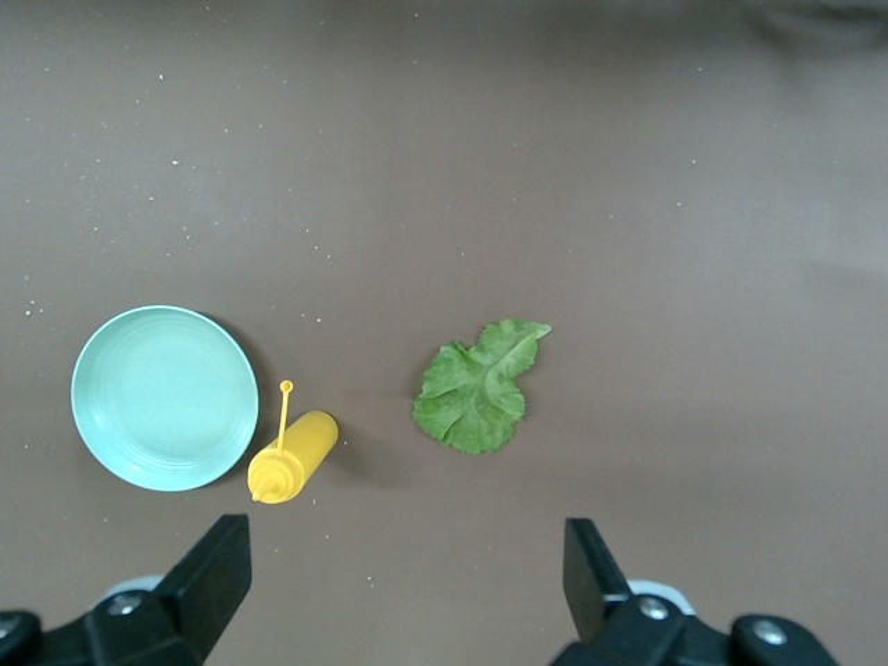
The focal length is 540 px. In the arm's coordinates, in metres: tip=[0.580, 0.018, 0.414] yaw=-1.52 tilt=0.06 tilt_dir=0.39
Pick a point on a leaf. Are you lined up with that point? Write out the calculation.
Leaf: at (469, 403)
Spot straight below the gripper: (441, 368)
Offset right in the image: about 0.029 m
Offset up in the image: about -0.039 m
Image right, in the arm's axes = (cos(yaw), sin(yaw)) = (cos(-1.52), sin(-1.52)) = (0.051, -0.999)
Image up, in the arm's axes = (-sin(yaw), cos(yaw)) = (0.999, 0.051)
Move = offset right * image right + offset up * image up = 0.029 * (0.051, -0.999) + (-0.039) * (0.999, 0.051) = (-0.037, -0.031) m
New position = tip + move = (0.580, 0.018) + (-0.037, -0.031) = (0.543, -0.013) m
Distance to move = sqrt((-0.037)^2 + (-0.031)^2) = 0.048 m
Lined up (within 0.02 m)? 0.048 >= 0.02, so no
